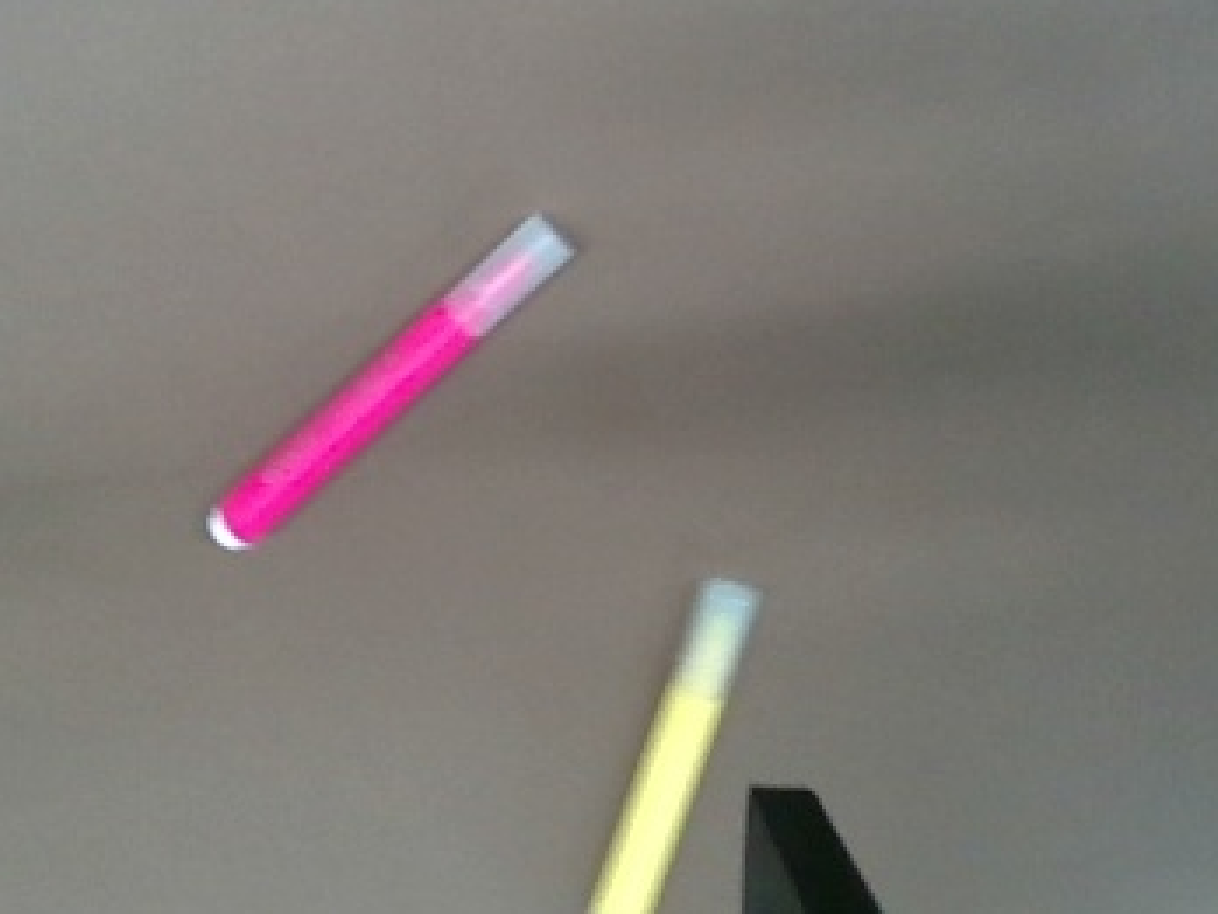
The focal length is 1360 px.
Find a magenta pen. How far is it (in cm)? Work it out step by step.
Position in the image: (453, 327)
Opposite edges: (217, 543), (554, 232)
Apparent size = √((554 − 217)² + (543 − 232)²) = 459 px
Actual size ≈ 13.6 cm
Distance from the camera = focal length × actual size / apparent size = 1360 × 13.6 / 459 = 40.3 cm
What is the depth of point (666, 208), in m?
0.375
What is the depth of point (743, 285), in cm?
38.1
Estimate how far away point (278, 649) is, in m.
0.420
